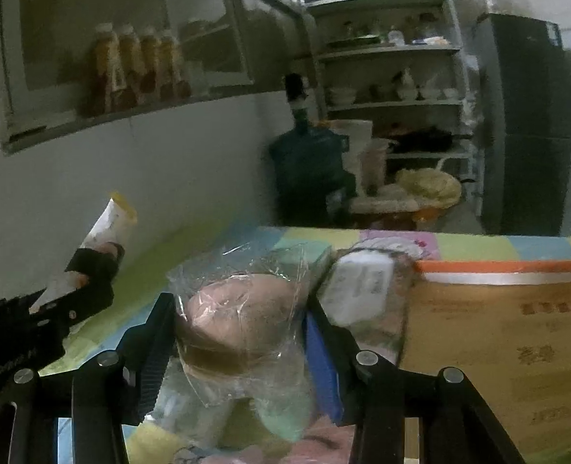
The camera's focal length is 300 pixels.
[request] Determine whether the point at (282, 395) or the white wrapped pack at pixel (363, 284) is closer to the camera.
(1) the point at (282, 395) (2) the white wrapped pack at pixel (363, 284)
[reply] 1
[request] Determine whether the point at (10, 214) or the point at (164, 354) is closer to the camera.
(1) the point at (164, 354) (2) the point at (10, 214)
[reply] 1
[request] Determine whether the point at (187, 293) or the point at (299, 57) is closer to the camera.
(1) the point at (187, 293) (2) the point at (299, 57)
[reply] 1
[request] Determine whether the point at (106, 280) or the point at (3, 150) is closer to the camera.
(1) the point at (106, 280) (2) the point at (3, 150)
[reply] 1
